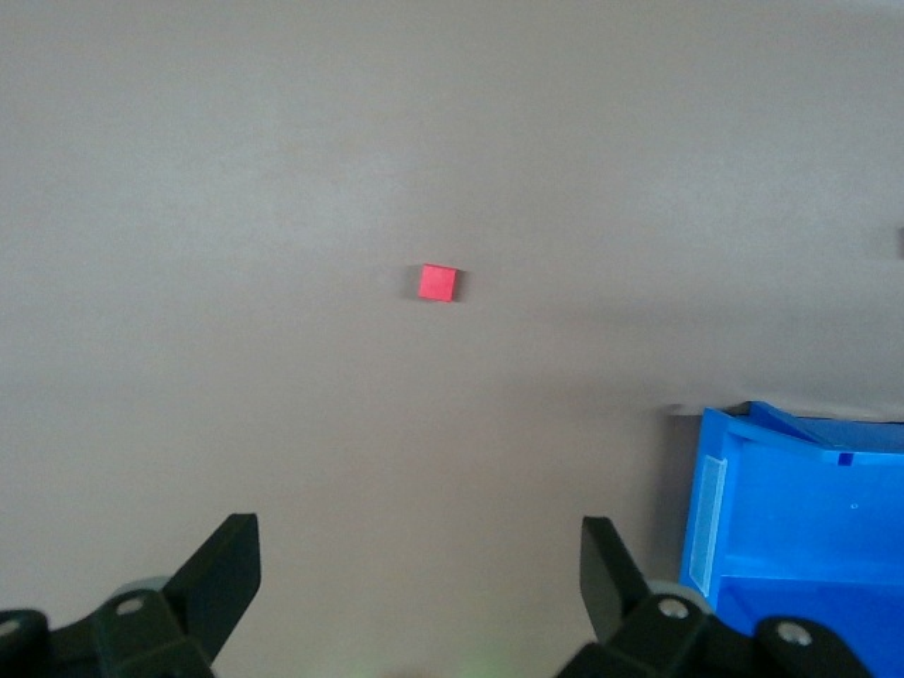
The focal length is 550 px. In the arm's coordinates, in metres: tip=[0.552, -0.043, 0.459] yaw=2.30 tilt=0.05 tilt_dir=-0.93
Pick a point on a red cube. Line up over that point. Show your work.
Red cube: pixel (438, 283)
Where the gripper would land: (467, 366)
Offset right in the image ≈ -0.029 m
Offset up in the image ≈ 0.093 m
Image right, in the arm's axes = (cos(yaw), sin(yaw)) = (cos(2.30), sin(2.30)) = (-0.666, 0.746)
Image up, in the arm's axes = (-sin(yaw), cos(yaw)) = (-0.746, -0.666)
Move = offset right × image right + offset up × image up = -0.029 × (-0.666, 0.746) + 0.093 × (-0.746, -0.666) = (-0.050, -0.084) m
Target = tip + move = (0.552, -0.043) + (-0.050, -0.084) = (0.502, -0.127) m
Length of the move = √((-0.050)² + (-0.084)²) = 0.098 m
Lined up before the move (within 0.02 m)? 0.098 ≥ 0.02, so no
